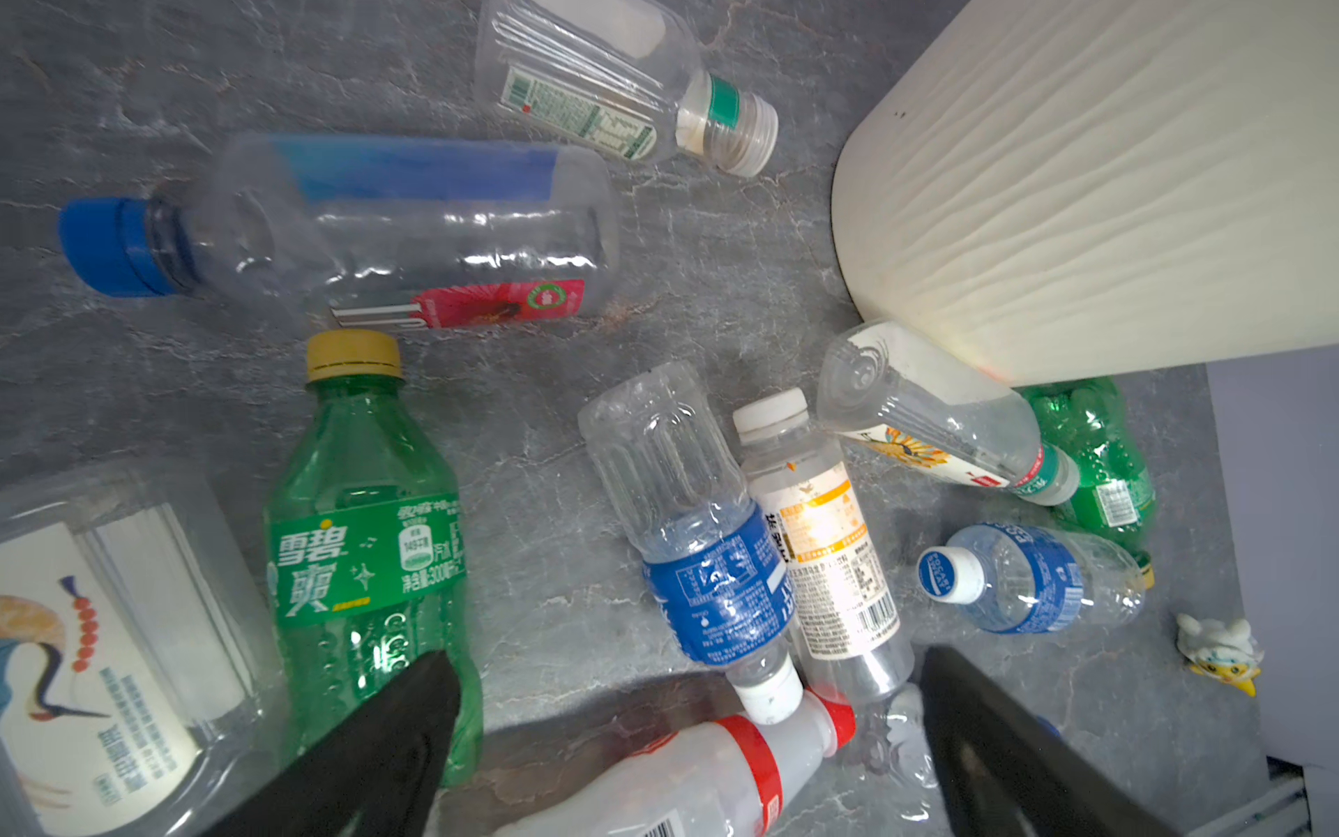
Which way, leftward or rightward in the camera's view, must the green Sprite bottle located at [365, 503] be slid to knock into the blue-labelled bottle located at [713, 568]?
rightward
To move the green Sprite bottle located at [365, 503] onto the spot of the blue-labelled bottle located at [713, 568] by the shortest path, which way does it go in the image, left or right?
right
